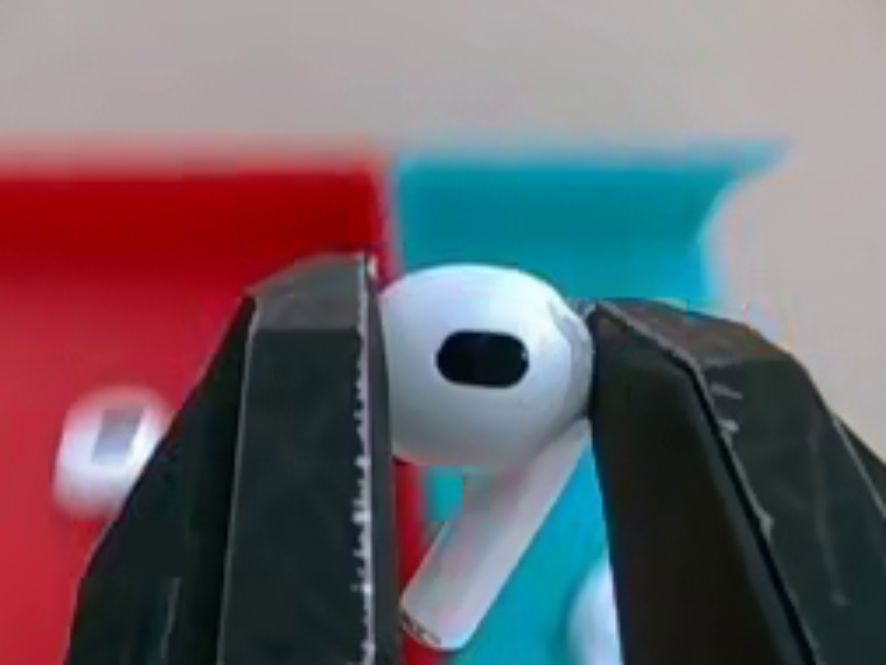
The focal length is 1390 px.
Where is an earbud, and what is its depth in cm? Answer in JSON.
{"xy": [488, 355], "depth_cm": 9.6}
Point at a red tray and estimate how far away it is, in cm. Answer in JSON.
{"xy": [50, 285], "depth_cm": 22.2}
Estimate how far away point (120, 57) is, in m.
0.240
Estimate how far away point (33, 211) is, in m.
0.213
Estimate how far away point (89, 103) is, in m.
0.236
